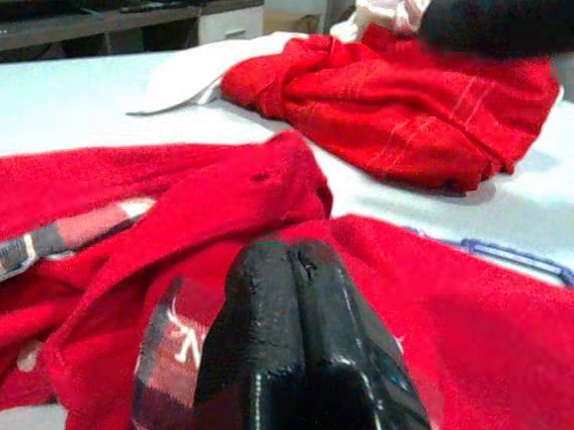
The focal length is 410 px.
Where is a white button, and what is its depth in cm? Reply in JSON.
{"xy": [25, 363], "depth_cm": 14.4}
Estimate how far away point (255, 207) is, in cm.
14.2
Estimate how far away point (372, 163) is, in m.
0.315
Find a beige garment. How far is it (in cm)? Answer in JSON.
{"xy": [395, 7], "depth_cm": 44.2}
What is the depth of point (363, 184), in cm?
30.8
